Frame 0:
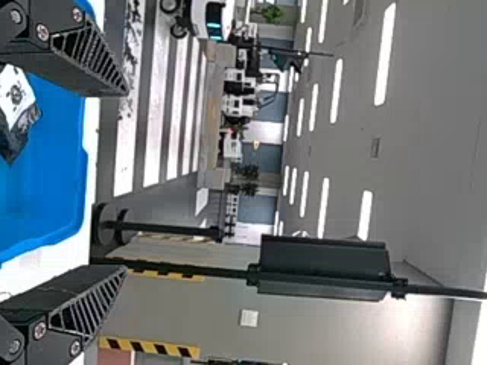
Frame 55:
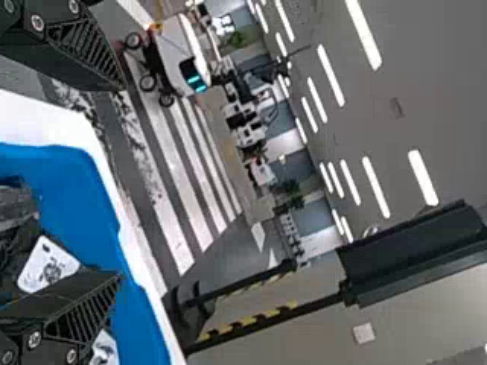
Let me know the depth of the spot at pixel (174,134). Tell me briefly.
Estimated at 403 centimeters.
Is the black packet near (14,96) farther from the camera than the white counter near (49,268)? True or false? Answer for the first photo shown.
False
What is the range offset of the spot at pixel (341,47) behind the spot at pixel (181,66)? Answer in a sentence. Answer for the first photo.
It's 206 centimeters farther away.
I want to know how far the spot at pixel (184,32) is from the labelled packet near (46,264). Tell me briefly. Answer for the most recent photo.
Somewhere around 356 centimeters.
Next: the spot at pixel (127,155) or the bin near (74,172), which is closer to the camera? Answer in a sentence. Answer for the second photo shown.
The bin near (74,172) is in front.
